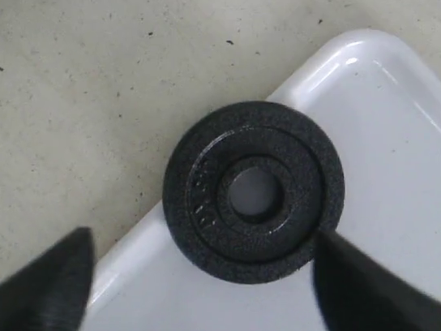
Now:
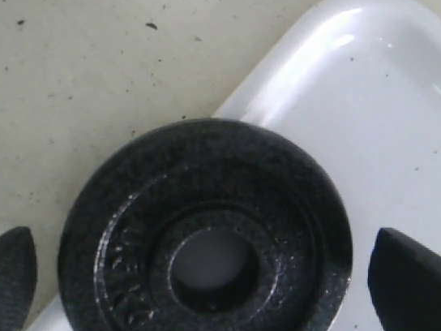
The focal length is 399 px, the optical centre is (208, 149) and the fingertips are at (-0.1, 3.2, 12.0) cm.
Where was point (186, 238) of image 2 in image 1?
[242, 171]
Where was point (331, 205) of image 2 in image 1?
[333, 161]
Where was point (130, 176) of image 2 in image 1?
[214, 128]
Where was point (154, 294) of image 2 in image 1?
[218, 205]
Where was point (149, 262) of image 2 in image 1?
[218, 184]
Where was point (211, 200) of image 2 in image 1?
[258, 151]
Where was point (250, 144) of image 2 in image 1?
[286, 117]
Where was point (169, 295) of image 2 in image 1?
[227, 207]
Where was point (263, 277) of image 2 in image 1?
[286, 203]
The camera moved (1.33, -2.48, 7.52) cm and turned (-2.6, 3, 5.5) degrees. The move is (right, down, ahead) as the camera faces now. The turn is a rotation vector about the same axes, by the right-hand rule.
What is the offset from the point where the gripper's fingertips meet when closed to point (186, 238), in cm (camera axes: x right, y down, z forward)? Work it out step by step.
Match in image 1: (242, 171)
Lens distortion: small
Without the rotation = (242, 171) rotated by (2.6, -3, -5.5) degrees = (222, 151)
Parallax in y = 151 - 238 = -87 px
Pixels from centre = 151 - 149 = 2 px
Depth = (focal length · move down - pixels from centre · move ahead) / parallax = (399 · (-2.48) - 2 · 7.52) / (-87) = (-989.52 - 15.04) / (-87) = -1004.56 / (-87) = 11.5 cm
Right of the camera = (x - centre x) · depth / focal length = (186 - 208) · 11.5 / 399 = -0.6 cm
Down from the camera = (y - centre y) · depth / focal length = (238 - 149) · 11.5 / 399 = 2.6 cm
Offset = (right, down, depth) - fingertips = (-0.6, 2.6, 11.5) - (-0.1, 3.2, 12.0) = (-0.5, -0.6, -0.5) cm
Between the fingers? yes
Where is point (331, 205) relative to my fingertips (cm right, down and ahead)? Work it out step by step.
Match in image 1: (333, 161)
Lens distortion: small
Without the rotation = (333, 161) rotated by (2.6, -3, -5.5) degrees = (310, 132)
Parallax in y = 132 - 205 = -73 px
Pixels from centre = 132 - 149 = -17 px
Depth = (focal length · move down - pixels from centre · move ahead) / parallax = (399 · (-2.48) - (-17) · 7.52) / (-73) = (-989.52 - (-127.84)) / (-73) = -861.68 / (-73) = 11.8 cm
Right of the camera = (x - centre x) · depth / focal length = (331 - 208) · 11.8 / 399 = 3.6 cm
Down from the camera = (y - centre y) · depth / focal length = (205 - 149) · 11.8 / 399 = 1.7 cm
Offset = (right, down, depth) - fingertips = (3.6, 1.7, 11.8) - (-0.1, 3.2, 12.0) = (3.7, -1.5, -0.2) cm
Between the fingers? maybe
